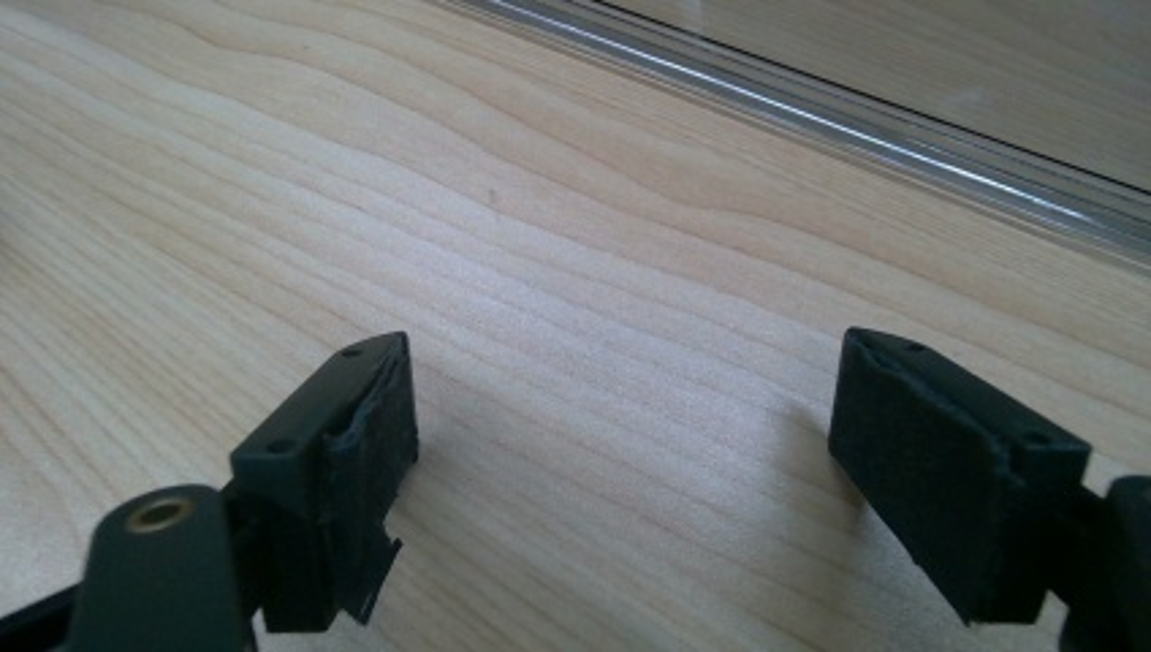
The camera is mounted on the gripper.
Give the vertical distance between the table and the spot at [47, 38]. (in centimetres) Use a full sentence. The spot at [47, 38] is 0.0 centimeters above the table.
